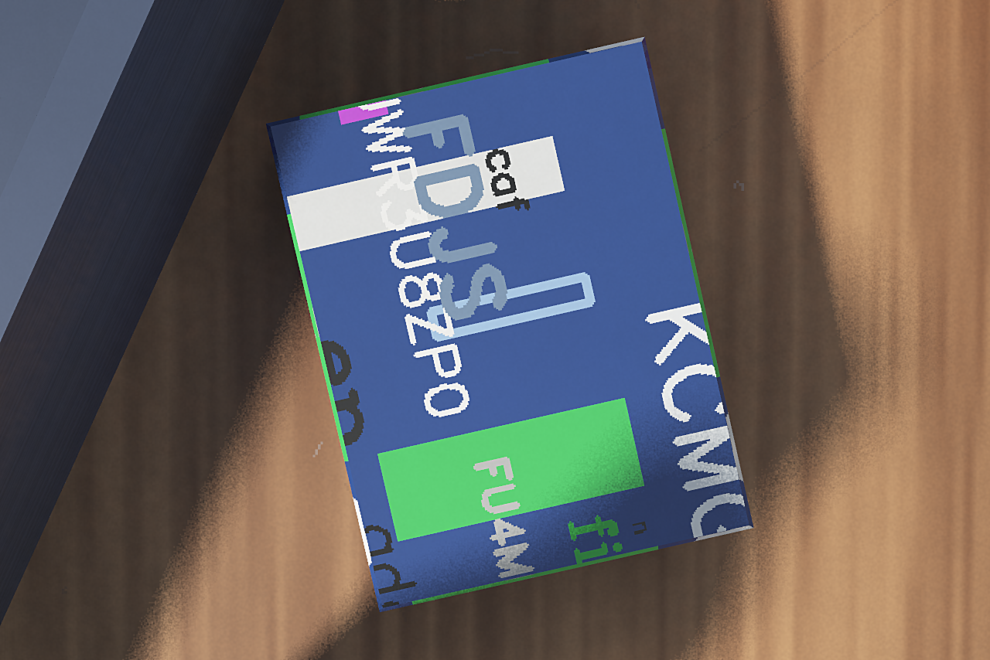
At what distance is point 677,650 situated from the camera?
0.896ft

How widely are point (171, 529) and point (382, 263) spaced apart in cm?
7.3

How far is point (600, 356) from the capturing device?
0.24m

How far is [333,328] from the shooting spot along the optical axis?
24.4cm

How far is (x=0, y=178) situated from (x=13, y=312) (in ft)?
0.26

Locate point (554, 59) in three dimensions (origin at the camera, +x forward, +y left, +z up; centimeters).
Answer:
(24.2, -1.0, 4.7)

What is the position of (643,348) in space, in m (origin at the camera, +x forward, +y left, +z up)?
(0.244, -0.026, -0.003)

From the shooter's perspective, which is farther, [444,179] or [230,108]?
[230,108]

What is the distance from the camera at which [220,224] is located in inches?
10.63

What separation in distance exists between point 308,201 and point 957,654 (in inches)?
6.07

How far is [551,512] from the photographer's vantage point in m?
0.24

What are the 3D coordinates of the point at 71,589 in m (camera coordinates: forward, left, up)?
(0.273, 0.083, -0.051)

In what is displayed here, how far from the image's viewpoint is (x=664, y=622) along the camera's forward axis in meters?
0.27

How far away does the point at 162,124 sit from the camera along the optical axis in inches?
8.89

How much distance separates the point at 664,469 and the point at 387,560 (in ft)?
0.17

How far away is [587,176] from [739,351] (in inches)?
2.07

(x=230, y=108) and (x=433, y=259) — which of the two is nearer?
(x=433, y=259)

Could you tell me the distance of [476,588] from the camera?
24.6cm

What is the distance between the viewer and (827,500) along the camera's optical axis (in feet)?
0.89
